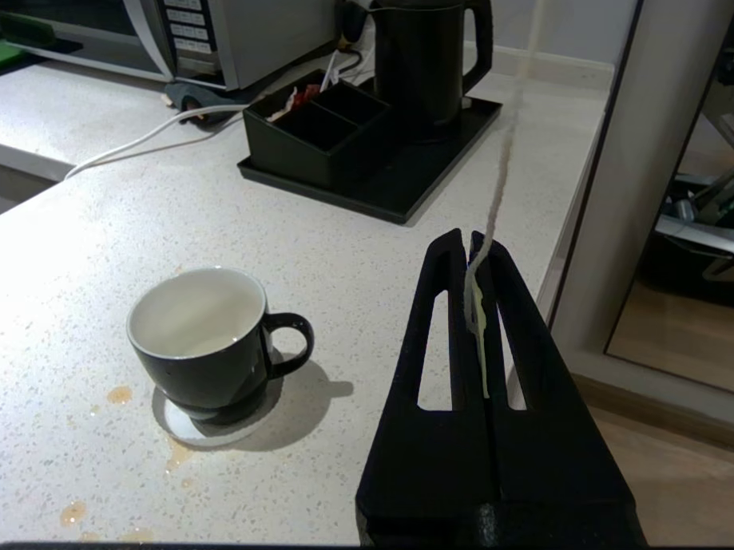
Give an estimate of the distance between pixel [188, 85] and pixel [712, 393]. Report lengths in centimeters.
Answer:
That's roughly 121.3cm.
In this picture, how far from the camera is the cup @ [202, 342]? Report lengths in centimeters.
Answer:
It's roughly 36.5cm from the lens.
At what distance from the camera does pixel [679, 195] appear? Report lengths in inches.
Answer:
Maybe 62.5in.
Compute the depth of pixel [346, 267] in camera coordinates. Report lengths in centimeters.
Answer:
Close to 53.1cm.
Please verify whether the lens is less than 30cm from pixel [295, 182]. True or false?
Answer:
False.
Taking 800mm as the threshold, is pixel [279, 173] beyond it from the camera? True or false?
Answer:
False.
